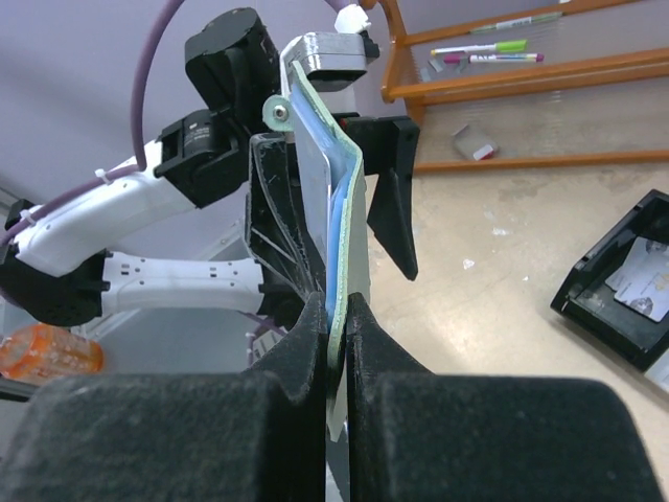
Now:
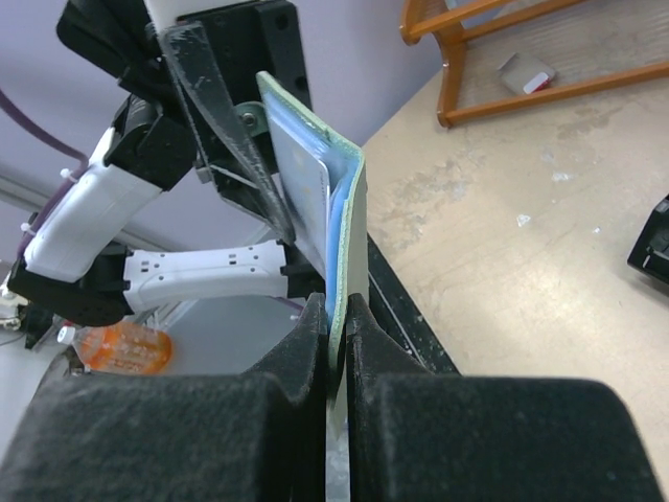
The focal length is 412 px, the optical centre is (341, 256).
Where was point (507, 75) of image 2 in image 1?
[459, 142]
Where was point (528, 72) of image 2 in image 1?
[477, 142]
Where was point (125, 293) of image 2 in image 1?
[103, 294]
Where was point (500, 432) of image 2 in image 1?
on the gripper
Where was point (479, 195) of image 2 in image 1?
[431, 238]
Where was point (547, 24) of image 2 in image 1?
[492, 106]
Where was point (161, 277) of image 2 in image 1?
[142, 282]
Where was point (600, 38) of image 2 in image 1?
[532, 126]
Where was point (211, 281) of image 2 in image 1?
[190, 293]
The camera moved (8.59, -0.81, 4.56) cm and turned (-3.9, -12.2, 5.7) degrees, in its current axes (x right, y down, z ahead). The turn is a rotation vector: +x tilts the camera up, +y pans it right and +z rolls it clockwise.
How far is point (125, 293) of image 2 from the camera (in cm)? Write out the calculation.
In image 1: (103, 294)
Lens distortion: small
With the camera's turn undone = (103, 294) rotated by (3.9, 12.2, -5.7) degrees = (212, 281)
Shift in x = 212 - 125 = 87 px
Pixels from centre = 212 - 341 = -129 px
Depth = (focal length × move right - pixels from centre × move ahead) / shift = (412 × 8.59 - (-129) × 4.56) / 87 = (3539.08 - (-588.24)) / 87 = 4127.32 / 87 = 47.4 cm
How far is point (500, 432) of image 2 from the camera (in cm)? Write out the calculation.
In image 1: it moves with the camera, so can't triangulate
Depth by eye ≈ 3.2 cm
